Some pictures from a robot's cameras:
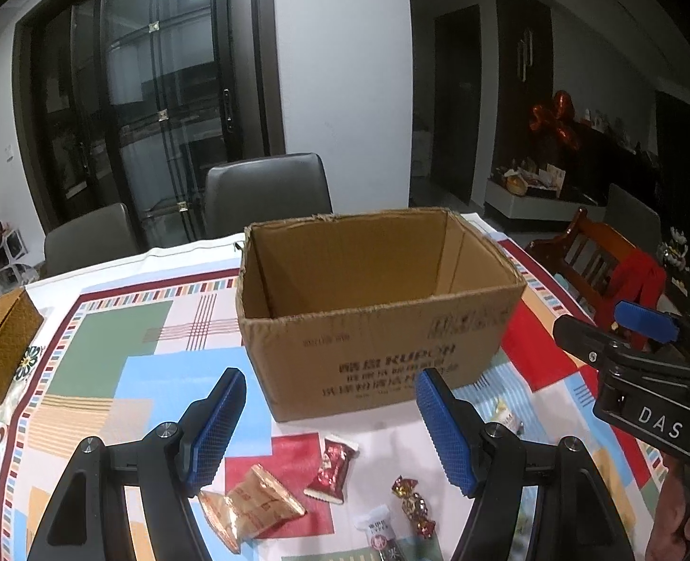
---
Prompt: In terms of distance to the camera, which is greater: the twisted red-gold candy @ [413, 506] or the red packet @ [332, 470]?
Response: the red packet

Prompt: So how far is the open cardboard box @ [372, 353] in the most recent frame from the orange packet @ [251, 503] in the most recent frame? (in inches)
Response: roughly 6.2 inches

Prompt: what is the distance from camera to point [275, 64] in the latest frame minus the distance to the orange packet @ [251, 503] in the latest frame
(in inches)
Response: roughly 31.0 inches

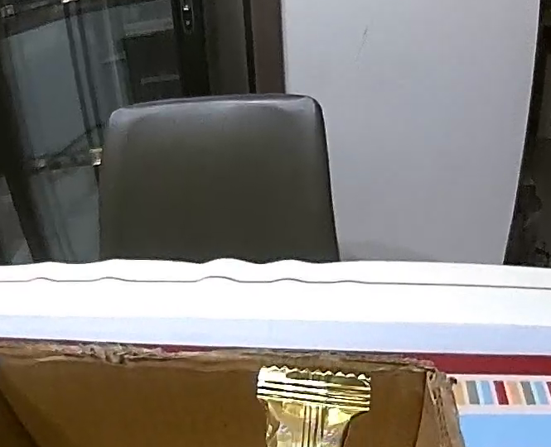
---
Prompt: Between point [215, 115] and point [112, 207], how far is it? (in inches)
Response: roughly 9.1 inches

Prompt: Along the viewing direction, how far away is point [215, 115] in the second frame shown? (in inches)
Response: roughly 31.3 inches

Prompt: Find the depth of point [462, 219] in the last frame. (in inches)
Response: roughly 51.1 inches

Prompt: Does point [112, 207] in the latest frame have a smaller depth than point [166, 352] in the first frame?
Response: no

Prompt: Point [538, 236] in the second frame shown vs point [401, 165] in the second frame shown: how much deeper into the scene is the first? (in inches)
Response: roughly 28.2 inches

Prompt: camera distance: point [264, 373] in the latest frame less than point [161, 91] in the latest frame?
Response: yes

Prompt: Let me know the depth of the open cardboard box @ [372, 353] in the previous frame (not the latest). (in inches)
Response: roughly 8.6 inches

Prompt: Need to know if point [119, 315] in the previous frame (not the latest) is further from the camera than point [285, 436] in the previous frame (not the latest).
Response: yes

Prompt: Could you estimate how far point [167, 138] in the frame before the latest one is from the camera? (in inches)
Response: roughly 44.0 inches

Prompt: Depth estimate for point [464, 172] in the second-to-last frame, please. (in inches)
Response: roughly 105.5 inches

